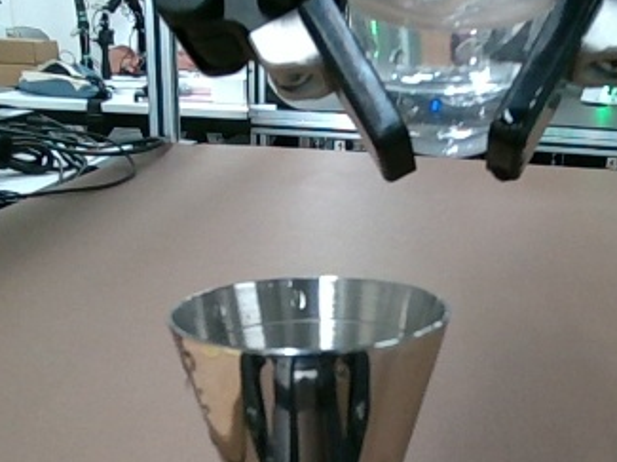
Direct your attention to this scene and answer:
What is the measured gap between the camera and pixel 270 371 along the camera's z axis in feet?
0.352

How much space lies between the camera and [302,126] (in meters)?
1.866

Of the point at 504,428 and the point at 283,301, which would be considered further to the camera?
the point at 504,428

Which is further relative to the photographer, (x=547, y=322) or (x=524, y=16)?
(x=547, y=322)

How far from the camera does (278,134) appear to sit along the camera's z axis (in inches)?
74.60

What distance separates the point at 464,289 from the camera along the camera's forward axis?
1.973 ft

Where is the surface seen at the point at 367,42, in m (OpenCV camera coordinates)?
(0.017, -0.054, 0.217)

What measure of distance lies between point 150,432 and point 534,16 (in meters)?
0.281

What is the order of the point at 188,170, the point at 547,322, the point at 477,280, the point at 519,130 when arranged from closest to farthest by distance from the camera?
the point at 519,130, the point at 547,322, the point at 477,280, the point at 188,170

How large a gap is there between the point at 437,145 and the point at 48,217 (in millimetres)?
660

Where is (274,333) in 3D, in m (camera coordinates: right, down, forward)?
(-0.007, 0.021, 0.152)

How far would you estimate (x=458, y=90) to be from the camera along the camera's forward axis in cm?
21.2

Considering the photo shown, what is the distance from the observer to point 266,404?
10.9cm

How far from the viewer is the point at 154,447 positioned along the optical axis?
366 mm

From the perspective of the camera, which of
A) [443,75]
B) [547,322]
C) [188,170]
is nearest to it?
[443,75]

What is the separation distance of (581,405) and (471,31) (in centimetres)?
28.4

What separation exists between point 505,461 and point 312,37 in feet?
0.806

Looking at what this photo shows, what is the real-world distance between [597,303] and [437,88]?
1.393 feet

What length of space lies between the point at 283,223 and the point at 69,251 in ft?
0.729

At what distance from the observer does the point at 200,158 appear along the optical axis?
3.872ft

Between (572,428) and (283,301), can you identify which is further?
(572,428)

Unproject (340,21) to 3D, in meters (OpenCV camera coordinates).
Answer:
(0.009, -0.054, 0.199)

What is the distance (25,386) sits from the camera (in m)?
0.427
